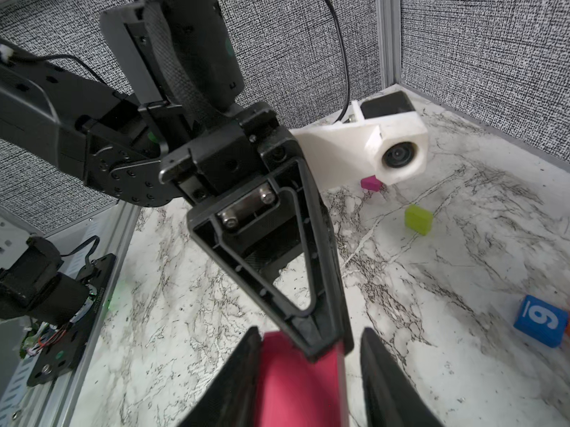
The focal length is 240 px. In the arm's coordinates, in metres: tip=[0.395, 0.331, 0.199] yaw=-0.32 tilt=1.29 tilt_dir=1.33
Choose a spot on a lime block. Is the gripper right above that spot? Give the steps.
Lime block: pixel (419, 219)
Going straight down, the gripper lands at: (310, 341)
Error right in the image ≈ 0.105 m
Error up in the image ≈ 0.176 m
Image right, in the arm's axes = (cos(yaw), sin(yaw)) = (cos(-0.32), sin(-0.32)) = (0.949, -0.315)
Image up, in the arm's axes = (-sin(yaw), cos(yaw)) = (0.315, 0.949)
Move = error right × image right + error up × image up = 0.105 × (0.949, -0.315) + 0.176 × (0.315, 0.949) = (0.155, 0.134) m
New position = tip + move = (0.395, 0.331) + (0.155, 0.134) = (0.550, 0.465) m
Length of the move = √(0.155² + 0.134²) = 0.205 m
Lined up (within 0.02 m)? 0.205 ≥ 0.02, so no
